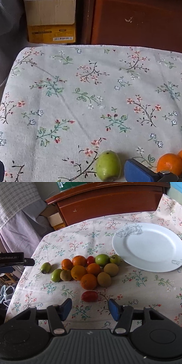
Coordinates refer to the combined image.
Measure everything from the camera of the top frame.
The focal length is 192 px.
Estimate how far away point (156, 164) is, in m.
0.22
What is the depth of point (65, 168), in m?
0.21
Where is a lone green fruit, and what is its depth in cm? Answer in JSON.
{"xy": [108, 165], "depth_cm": 19.1}
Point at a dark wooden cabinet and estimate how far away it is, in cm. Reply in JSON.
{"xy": [168, 15], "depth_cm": 28.7}
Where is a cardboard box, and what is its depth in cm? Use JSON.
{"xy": [51, 12], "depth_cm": 41.8}
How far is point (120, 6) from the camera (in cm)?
28.9
